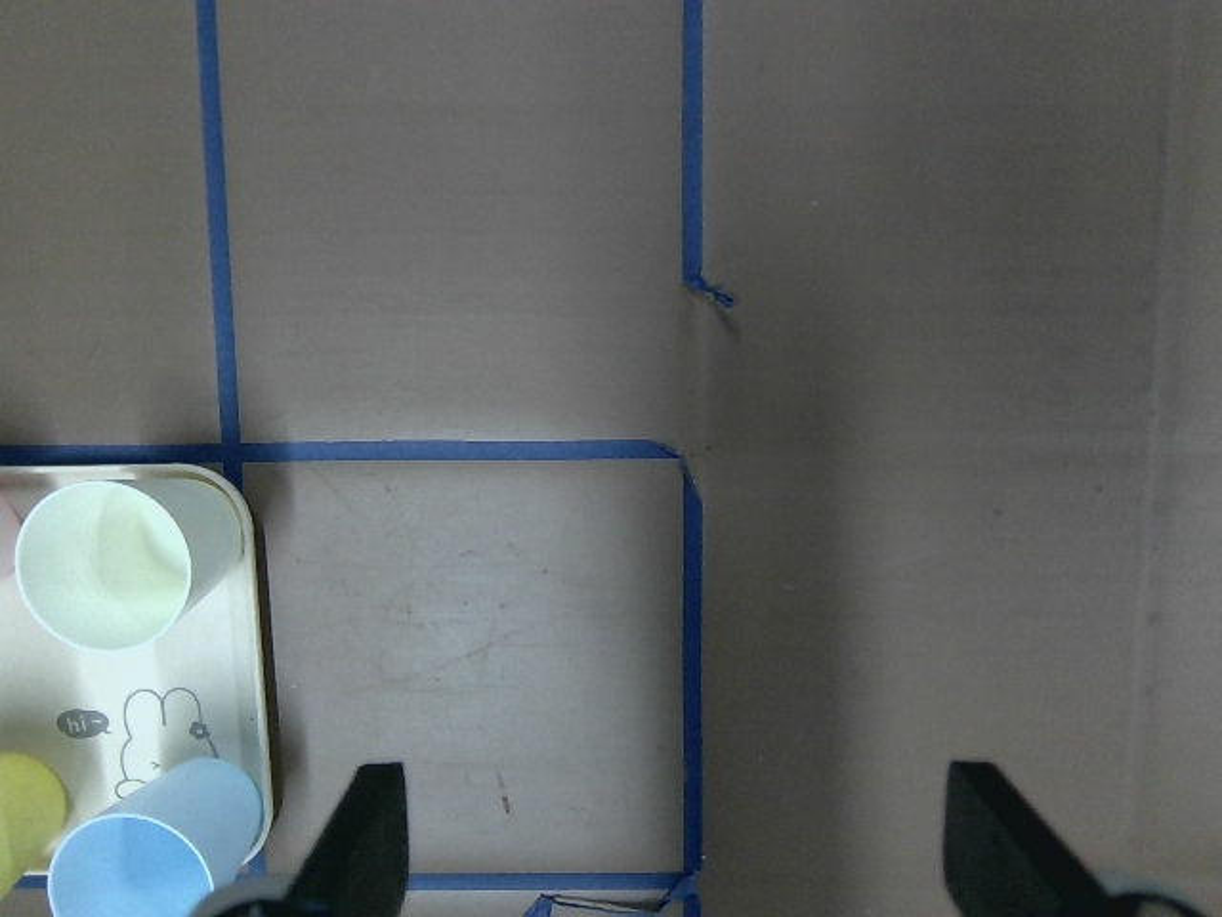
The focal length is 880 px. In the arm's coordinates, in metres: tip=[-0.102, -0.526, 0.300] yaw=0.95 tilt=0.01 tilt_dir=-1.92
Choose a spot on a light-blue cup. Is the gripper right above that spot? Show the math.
Light-blue cup: at (100, 870)
Spot straight below the gripper: (644, 508)
Gap right in the picture ~ -0.265 m
Gap up in the picture ~ -0.165 m
Picture right, in the arm's axes = (cos(yaw), sin(yaw)) = (cos(0.95), sin(0.95)) = (0.582, 0.813)
Picture up, in the arm's axes = (-sin(yaw), cos(yaw)) = (-0.813, 0.582)
Move = gap right * picture right + gap up * picture up = -0.265 * (0.582, 0.813) + (-0.165) * (-0.813, 0.582) = (-0.020, -0.311) m
New position = tip + move = (-0.102, -0.526) + (-0.020, -0.311) = (-0.122, -0.837) m
Length of the move = sqrt((-0.020)**2 + (-0.311)**2) = 0.312 m
Lined up (within 0.02 m)? 0.312 >= 0.02, so no
